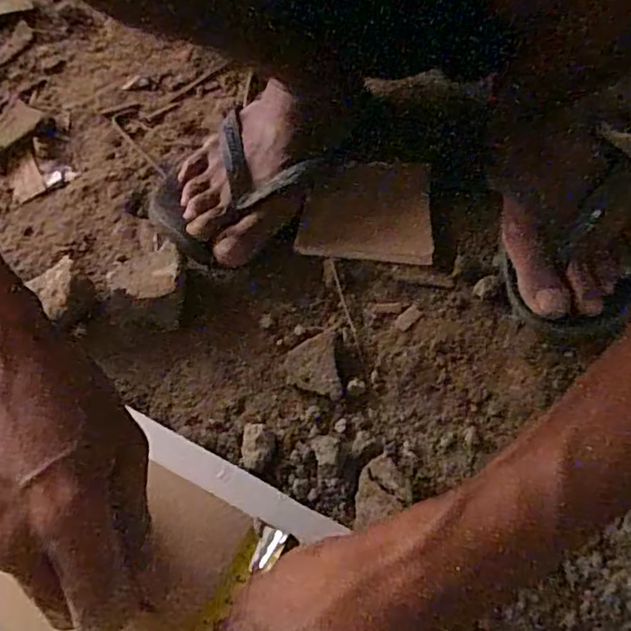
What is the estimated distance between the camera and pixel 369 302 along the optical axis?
43.8 cm

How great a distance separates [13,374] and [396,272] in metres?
0.28

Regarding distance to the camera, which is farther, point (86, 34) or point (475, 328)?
point (86, 34)

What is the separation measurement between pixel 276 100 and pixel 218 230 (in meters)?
0.13

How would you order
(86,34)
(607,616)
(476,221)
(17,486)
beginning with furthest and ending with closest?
(86,34) > (476,221) > (607,616) > (17,486)

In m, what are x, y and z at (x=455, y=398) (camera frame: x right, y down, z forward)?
(0.093, 0.054, 0.397)

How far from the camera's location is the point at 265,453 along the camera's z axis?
0.37 metres

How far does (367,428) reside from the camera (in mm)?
388

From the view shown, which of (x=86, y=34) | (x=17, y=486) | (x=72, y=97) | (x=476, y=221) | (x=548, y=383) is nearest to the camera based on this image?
(x=17, y=486)

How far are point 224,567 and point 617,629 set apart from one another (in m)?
0.21

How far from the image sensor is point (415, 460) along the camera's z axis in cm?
37.8

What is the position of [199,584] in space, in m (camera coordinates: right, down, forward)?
(-0.056, 0.130, 0.300)

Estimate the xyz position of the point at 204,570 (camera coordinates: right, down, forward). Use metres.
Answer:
(-0.055, 0.126, 0.303)

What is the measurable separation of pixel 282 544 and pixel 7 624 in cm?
14.1

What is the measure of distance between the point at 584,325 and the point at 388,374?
0.441 ft

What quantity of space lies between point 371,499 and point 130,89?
1.503 feet

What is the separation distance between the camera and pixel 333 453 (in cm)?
38.0

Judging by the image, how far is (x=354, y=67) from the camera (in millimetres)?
486

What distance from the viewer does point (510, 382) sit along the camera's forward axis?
0.40 meters

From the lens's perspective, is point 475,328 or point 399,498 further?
point 475,328

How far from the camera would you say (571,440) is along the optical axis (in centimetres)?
36.7

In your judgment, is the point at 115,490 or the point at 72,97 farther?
the point at 72,97

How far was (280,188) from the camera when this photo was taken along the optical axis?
0.44m
